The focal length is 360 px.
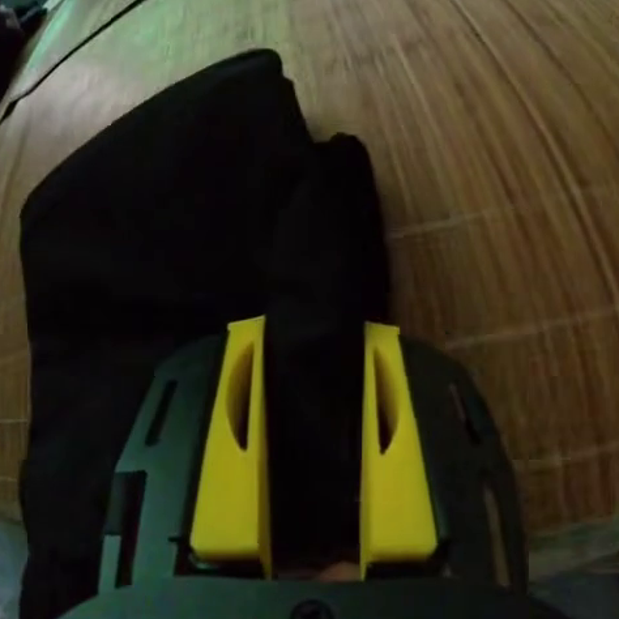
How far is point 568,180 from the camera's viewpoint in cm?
16.6

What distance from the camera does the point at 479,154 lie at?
0.19 meters

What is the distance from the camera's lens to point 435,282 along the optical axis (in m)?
0.18

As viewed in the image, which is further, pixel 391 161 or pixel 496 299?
pixel 391 161

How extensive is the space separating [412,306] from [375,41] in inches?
8.54

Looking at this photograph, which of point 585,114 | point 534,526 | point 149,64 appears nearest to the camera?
point 534,526

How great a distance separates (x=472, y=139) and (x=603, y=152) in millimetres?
80

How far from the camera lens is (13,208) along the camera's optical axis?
1.308 ft

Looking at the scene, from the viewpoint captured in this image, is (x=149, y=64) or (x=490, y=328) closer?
(x=490, y=328)

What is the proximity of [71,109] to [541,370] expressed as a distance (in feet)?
1.94

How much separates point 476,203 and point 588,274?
0.231 ft

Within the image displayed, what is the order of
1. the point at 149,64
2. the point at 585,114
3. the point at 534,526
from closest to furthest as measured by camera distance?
the point at 534,526 → the point at 585,114 → the point at 149,64

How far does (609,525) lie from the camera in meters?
0.12

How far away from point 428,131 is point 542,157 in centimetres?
7.0

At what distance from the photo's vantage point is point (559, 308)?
15.4 centimetres

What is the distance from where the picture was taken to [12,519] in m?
0.27

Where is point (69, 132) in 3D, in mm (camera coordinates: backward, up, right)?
(-381, 232, -305)

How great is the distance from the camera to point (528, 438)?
0.475 feet

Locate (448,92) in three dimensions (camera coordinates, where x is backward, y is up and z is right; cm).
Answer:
(-20.8, 14.4, 9.0)

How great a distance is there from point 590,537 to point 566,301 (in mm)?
117

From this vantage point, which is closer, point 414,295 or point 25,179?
point 414,295

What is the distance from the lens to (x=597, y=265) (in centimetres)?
15.0

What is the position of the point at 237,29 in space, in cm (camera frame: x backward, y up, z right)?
(-31.0, 28.7, -7.4)
